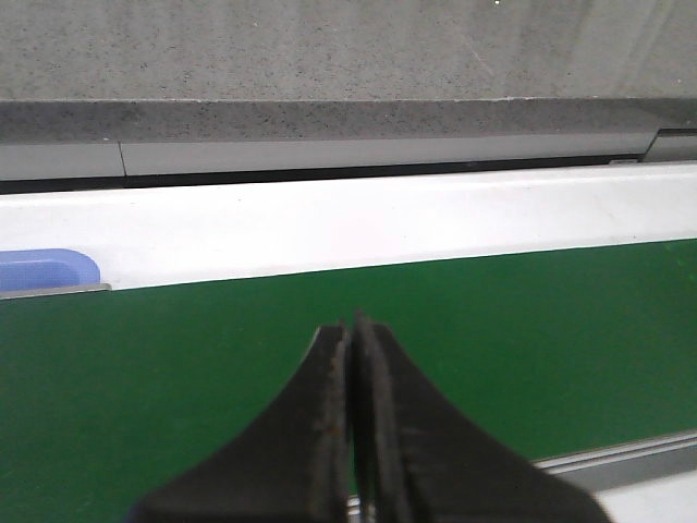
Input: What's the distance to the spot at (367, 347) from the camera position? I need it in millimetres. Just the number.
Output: 106
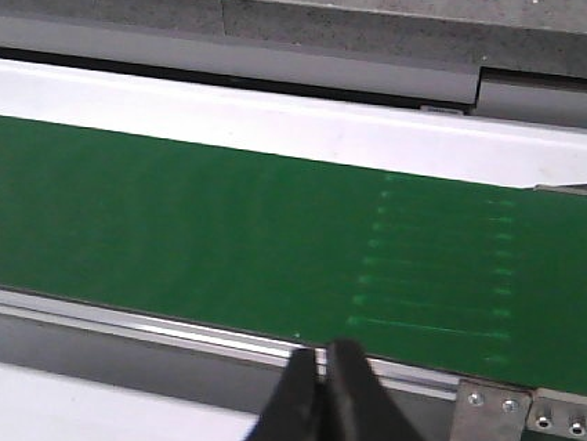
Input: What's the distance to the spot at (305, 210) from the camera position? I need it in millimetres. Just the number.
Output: 409
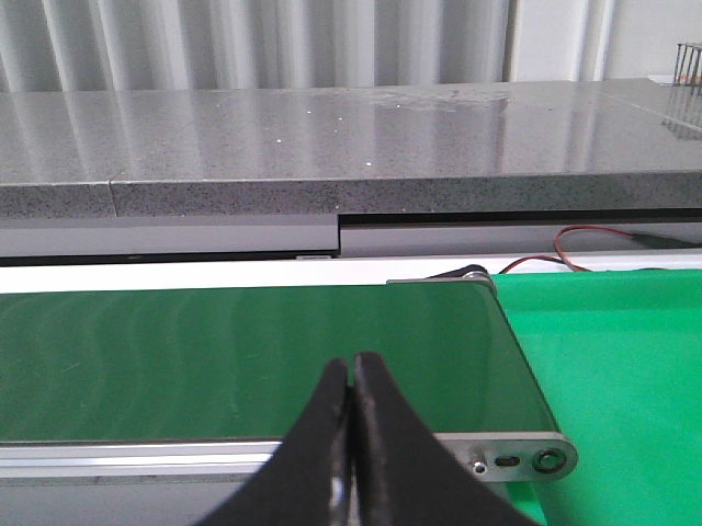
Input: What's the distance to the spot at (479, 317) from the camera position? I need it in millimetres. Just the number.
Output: 353
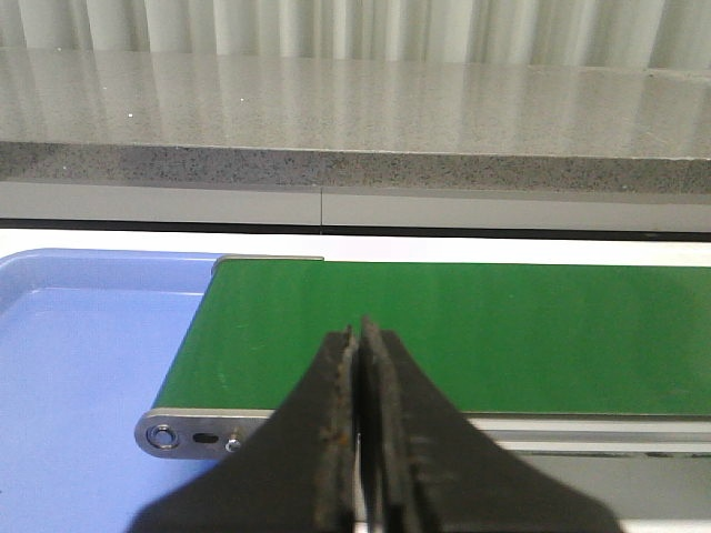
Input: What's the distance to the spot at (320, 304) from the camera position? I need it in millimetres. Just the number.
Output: 342
